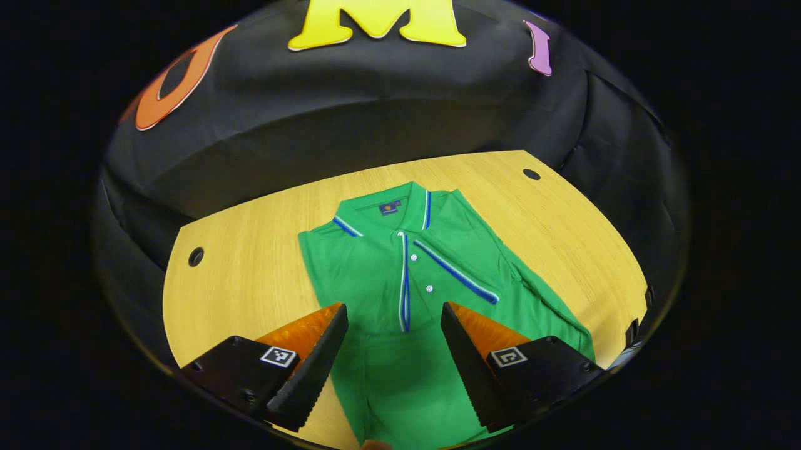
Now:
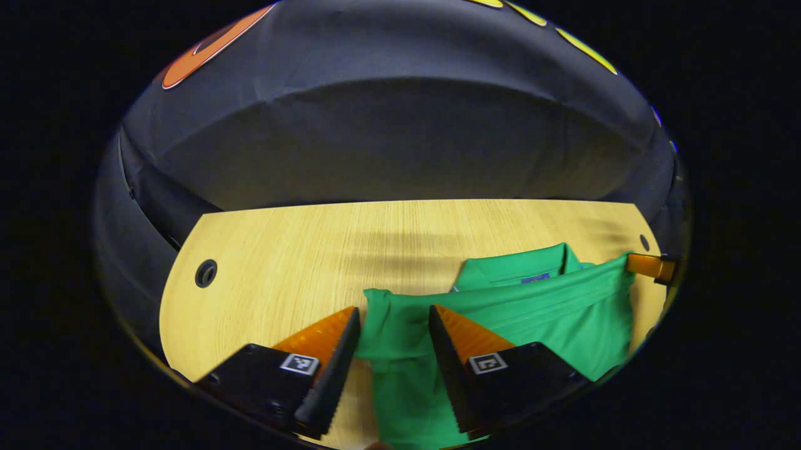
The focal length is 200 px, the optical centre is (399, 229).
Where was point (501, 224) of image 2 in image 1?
[368, 183]
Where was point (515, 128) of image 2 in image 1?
[357, 125]
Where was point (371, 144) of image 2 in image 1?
[281, 154]
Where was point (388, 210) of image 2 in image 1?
[300, 190]
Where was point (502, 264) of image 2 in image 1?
[363, 201]
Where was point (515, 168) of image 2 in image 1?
[369, 147]
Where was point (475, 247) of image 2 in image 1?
[349, 197]
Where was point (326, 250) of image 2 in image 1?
[268, 217]
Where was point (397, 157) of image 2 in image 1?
[296, 158]
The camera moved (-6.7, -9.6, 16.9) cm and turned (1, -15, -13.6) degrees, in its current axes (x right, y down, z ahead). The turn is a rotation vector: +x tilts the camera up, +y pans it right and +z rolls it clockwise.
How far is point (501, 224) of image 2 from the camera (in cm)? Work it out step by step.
Match in image 1: (368, 183)
Lens distortion: too large to triangulate
Estimated depth ≈ 24.0 cm
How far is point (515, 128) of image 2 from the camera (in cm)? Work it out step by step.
Match in image 1: (357, 125)
Lens distortion: too large to triangulate
Estimated depth ≈ 16.8 cm
